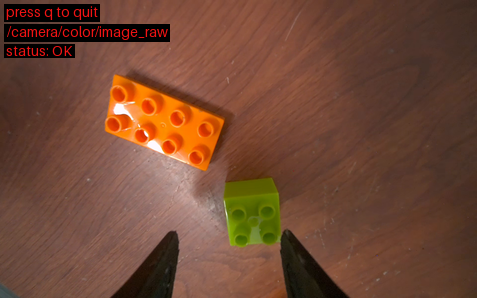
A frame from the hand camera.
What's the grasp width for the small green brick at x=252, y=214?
It's about 0.032 m across.
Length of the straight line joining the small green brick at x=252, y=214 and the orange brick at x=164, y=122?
Close to 0.073 m.
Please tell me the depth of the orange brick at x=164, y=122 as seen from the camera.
Roughly 0.099 m from the viewpoint.
